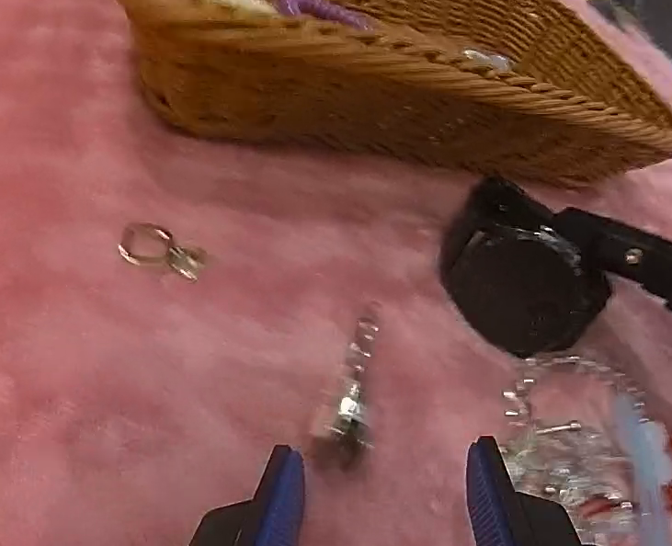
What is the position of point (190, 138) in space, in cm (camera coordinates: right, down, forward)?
(-5.2, -4.9, 19.5)

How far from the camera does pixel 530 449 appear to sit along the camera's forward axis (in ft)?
0.515

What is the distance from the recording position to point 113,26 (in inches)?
8.98

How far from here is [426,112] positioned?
204mm

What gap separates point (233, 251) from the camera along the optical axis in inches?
6.60

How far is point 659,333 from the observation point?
0.741 ft

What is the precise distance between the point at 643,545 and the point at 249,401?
127mm

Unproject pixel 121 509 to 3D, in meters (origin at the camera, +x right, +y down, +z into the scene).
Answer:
(-0.047, 0.049, 0.107)

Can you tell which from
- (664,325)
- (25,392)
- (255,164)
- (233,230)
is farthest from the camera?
(664,325)

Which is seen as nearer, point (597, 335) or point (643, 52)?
point (597, 335)

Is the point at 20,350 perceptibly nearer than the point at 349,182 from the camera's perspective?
Yes

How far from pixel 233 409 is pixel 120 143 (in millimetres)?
103

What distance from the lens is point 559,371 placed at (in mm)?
185

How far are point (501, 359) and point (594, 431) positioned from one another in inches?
1.64

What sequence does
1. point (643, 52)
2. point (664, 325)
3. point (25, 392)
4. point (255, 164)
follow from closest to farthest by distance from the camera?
point (25, 392) → point (255, 164) → point (664, 325) → point (643, 52)

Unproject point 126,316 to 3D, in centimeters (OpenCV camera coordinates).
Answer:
(-5.5, 1.1, 14.0)

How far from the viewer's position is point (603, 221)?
184mm

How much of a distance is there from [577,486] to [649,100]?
23.6 cm

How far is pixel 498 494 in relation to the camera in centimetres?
9.0

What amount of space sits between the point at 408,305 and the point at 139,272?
0.084 metres

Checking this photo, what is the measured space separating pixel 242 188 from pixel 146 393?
0.274 ft

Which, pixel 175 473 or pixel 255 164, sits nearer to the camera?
pixel 175 473

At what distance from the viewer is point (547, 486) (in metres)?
0.147
